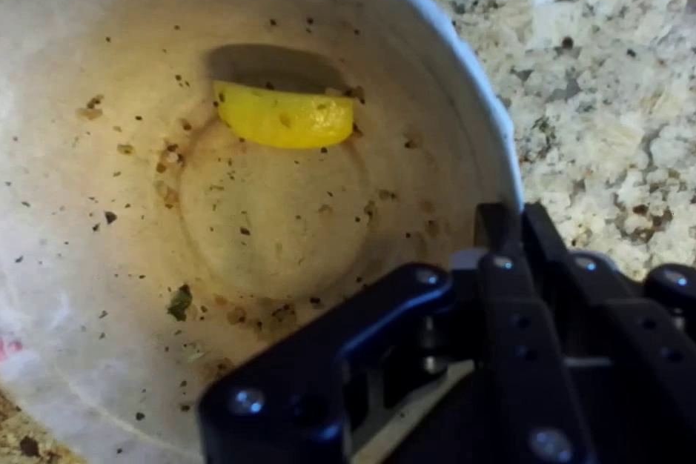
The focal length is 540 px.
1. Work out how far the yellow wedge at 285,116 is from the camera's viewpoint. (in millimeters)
200 millimeters
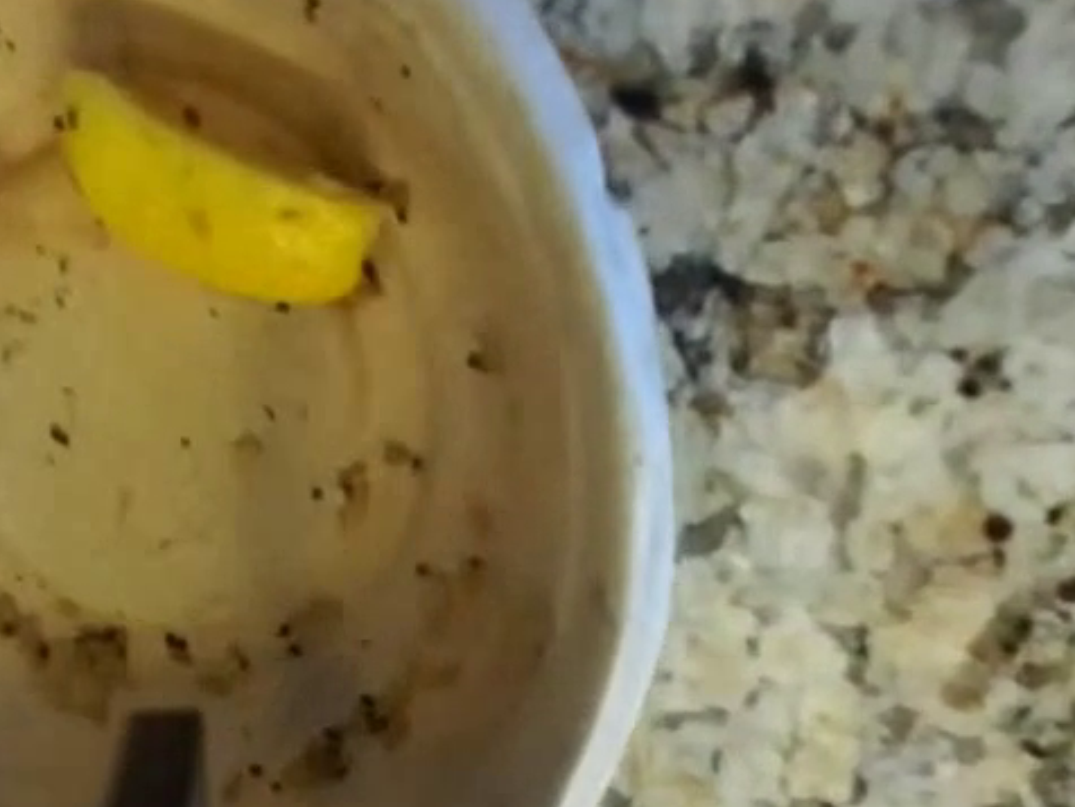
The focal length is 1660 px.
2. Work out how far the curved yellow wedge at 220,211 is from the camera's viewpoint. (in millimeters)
255 millimeters
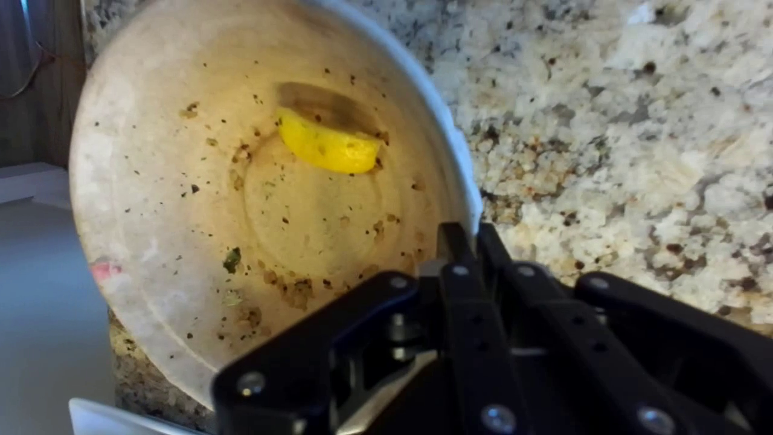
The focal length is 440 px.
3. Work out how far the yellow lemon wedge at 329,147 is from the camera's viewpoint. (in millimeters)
210 millimeters
